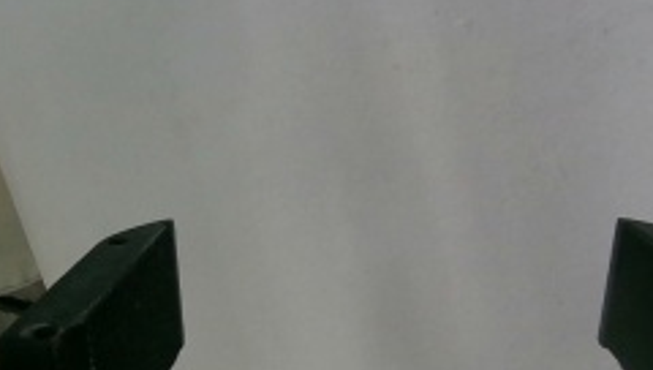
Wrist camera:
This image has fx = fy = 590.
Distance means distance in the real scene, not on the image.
> Find the distance between pixel (504, 248) and pixel (349, 121). A rough figure will do.
approx. 7 cm
> Distance from pixel (390, 292) to pixel (170, 20)? A rough figure will do.
approx. 12 cm
> Give the depth of pixel (170, 20) relative to the camera. A rough figure will do.
approx. 20 cm
> In the actual world, pixel (382, 219) is how far from pixel (556, 221)? A rough figure will do.
approx. 6 cm
> Are the camera and pixel (390, 292) more than 10 cm apart? True or false?
true
